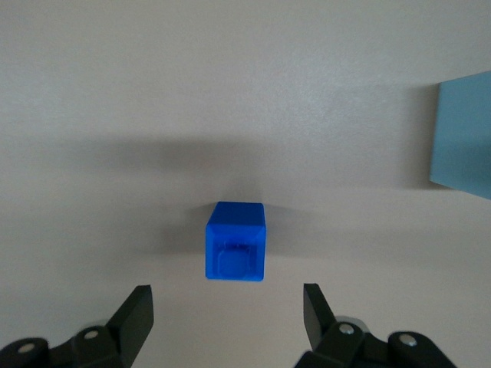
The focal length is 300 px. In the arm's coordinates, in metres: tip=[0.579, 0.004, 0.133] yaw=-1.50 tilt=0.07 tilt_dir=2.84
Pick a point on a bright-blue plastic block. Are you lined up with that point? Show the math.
Bright-blue plastic block: pixel (235, 228)
Where the gripper would land: (238, 235)
Error right in the picture ≈ -0.003 m
Error up in the picture ≈ 0.005 m
Picture right, in the arm's axes = (cos(yaw), sin(yaw)) = (cos(-1.50), sin(-1.50)) = (0.071, -0.997)
Picture up, in the arm's axes = (-sin(yaw), cos(yaw)) = (0.997, 0.071)
Move = error right · picture right + error up · picture up = -0.003 · (0.071, -0.997) + 0.005 · (0.997, 0.071) = (0.005, 0.003) m
Target = tip + move = (0.579, 0.004) + (0.005, 0.003) = (0.584, 0.007) m
Length of the move = √(0.005² + 0.003²) = 0.006 m
Lined up (within 0.02 m)? 0.006 < 0.02, so yes
